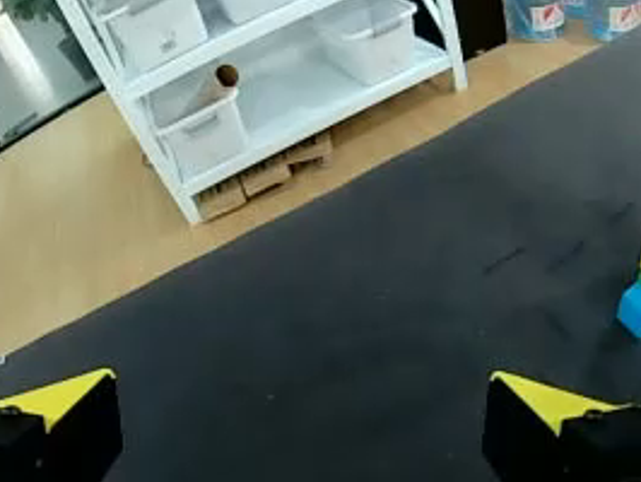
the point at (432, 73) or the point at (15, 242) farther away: point at (15, 242)
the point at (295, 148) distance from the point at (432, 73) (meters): 0.55
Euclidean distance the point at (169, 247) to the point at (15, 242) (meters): 0.88
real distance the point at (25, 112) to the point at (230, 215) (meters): 1.88
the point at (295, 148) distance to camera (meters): 1.71
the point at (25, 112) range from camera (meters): 2.61
